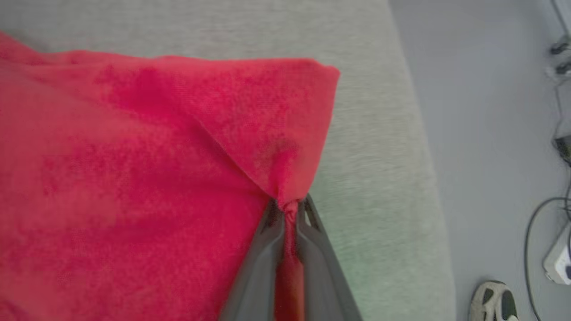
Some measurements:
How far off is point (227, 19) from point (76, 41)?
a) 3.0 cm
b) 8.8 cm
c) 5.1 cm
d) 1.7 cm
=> b)
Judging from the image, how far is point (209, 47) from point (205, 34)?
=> 0.9 cm
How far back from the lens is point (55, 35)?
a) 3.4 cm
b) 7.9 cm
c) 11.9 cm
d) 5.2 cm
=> c)
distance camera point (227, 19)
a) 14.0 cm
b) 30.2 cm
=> a)
